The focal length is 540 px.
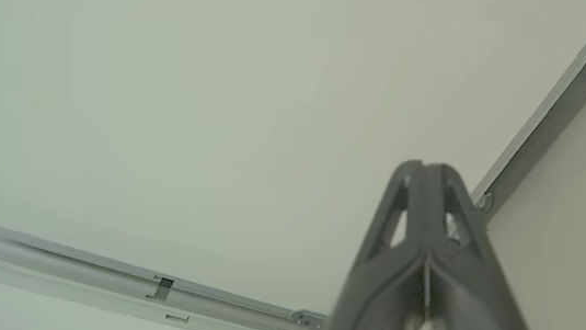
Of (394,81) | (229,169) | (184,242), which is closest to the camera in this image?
(394,81)

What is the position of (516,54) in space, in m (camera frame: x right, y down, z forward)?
(0.322, -0.161, 0.731)

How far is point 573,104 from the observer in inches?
32.17

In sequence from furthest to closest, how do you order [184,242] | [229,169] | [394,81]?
[184,242], [229,169], [394,81]

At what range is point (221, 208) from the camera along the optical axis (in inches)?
37.45

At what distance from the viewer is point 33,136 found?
894 millimetres

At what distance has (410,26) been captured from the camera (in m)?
0.727

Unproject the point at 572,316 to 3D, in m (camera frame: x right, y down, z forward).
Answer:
(0.371, 0.206, 0.673)

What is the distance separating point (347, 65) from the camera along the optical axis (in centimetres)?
77.3

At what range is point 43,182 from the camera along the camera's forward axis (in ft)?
3.098

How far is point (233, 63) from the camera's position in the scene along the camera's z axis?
79.1 centimetres

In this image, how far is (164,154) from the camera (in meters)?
0.895

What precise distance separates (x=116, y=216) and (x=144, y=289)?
139 mm

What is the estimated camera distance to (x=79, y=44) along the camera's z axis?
796 millimetres

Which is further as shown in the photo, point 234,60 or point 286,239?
point 286,239

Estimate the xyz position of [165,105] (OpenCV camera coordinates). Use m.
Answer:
(-0.183, -0.088, 0.844)

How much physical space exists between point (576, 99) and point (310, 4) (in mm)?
460

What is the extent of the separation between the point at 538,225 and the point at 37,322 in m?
0.759

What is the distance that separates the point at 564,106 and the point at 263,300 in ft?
2.182

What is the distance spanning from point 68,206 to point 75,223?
3.5 centimetres

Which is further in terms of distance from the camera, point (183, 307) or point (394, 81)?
point (183, 307)

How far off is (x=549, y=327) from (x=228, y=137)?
54.9cm
